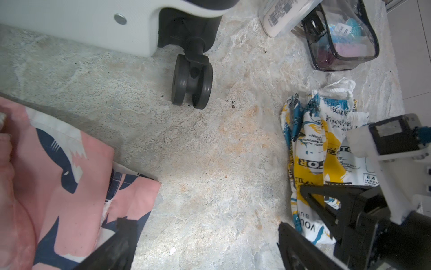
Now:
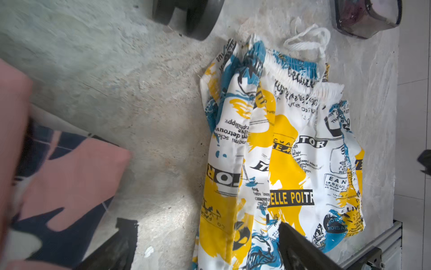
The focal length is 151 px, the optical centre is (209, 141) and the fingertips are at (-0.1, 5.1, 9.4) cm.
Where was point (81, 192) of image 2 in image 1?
[135, 207]
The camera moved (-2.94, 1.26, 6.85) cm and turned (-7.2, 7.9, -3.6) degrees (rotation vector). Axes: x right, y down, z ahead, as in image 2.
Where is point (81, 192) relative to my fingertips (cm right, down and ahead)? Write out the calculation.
Match in image 1: (135, 207)
Lens distortion: small
With the camera's turn undone = (135, 207) rotated by (7.2, -7.9, 3.6) degrees = (108, 184)
Shift in x = 108 - 81 = 27 px
Pixels from centre = 108 - 209 = -101 px
Depth = (focal length · move right - pixels from centre · move ahead) / shift = (151 · (-2.94) - (-101) · 6.85) / 27 = (-443.94 - (-691.85)) / 27 = 247.91 / 27 = 9.2 cm
Right of the camera ≈ -7.8 cm
Down from the camera ≈ 2.9 cm
From the fingertips = (right, down, depth) - fingertips = (-7.8, 2.9, 9.2) - (-0.1, 5.1, 9.4) = (-7.7, -2.2, -0.2) cm
Is that point where the fingertips would close? no
